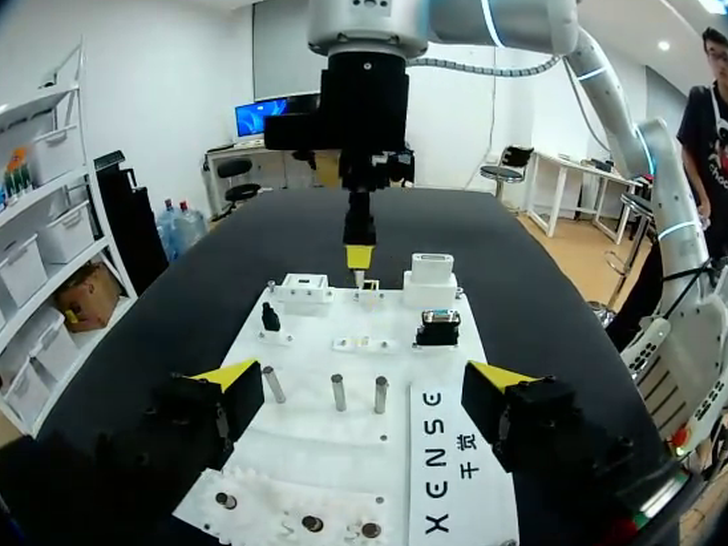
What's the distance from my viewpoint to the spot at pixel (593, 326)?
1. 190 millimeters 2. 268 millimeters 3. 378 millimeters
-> 2.
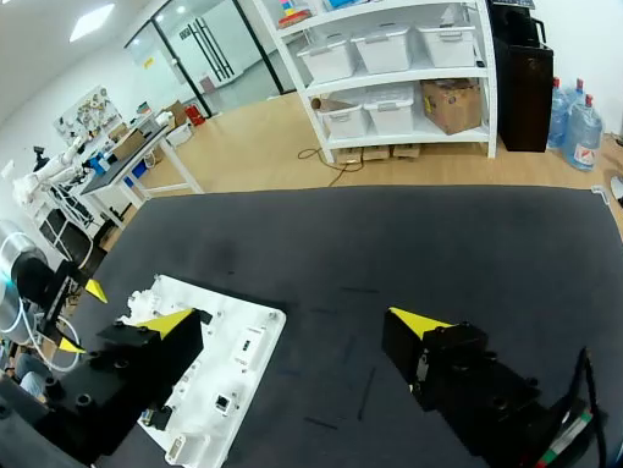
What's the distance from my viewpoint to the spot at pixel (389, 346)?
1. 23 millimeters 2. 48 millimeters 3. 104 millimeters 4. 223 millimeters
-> 3.
